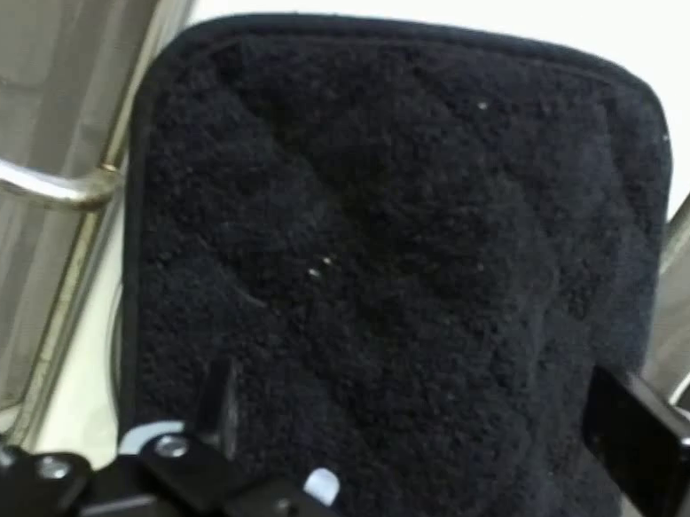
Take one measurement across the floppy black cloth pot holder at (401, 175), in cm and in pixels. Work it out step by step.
Actual size: about 14.9 cm
Edge pixels: (125, 247), (651, 306)
Size in pixels = sqrt((651 - 125)^2 + (306 - 247)^2) = 529 px
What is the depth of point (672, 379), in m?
0.266
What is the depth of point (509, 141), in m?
0.156
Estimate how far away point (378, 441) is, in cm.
17.0
